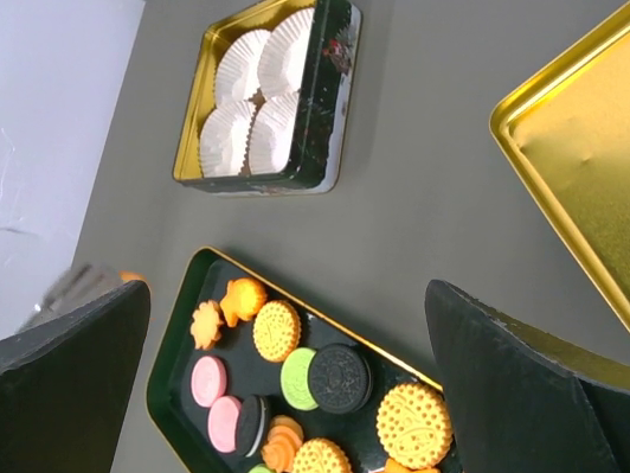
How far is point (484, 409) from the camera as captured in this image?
10.6cm

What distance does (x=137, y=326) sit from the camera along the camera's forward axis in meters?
0.136

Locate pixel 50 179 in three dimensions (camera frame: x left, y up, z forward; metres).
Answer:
(0.441, 0.094, 0.750)

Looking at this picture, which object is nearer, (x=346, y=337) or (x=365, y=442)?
(x=365, y=442)

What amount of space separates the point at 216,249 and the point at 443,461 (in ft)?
0.860

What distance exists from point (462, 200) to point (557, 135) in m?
0.066

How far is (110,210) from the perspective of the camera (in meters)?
0.676

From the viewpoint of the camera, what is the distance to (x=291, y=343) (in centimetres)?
36.0

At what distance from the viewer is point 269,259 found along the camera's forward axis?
0.419 metres

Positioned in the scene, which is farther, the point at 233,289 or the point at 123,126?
the point at 123,126

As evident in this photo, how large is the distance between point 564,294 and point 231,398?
0.900 ft

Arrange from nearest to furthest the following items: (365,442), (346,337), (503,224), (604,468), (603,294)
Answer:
(604,468) < (603,294) < (503,224) < (365,442) < (346,337)

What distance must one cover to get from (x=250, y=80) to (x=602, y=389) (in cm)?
44.3

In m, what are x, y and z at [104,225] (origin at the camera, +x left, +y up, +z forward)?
(0.314, 0.016, 0.679)

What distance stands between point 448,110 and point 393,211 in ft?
0.260

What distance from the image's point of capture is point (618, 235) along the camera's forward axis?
23.8 centimetres

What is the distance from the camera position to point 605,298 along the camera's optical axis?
0.750 feet

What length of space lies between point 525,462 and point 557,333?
18.6cm

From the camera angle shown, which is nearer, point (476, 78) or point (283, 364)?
point (476, 78)

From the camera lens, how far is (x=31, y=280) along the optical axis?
756 millimetres

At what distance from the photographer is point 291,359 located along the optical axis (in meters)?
0.356

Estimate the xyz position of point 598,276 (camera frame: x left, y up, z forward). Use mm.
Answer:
(-143, -20, 238)

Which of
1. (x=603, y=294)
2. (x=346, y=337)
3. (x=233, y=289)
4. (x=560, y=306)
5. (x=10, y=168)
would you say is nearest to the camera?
(x=603, y=294)
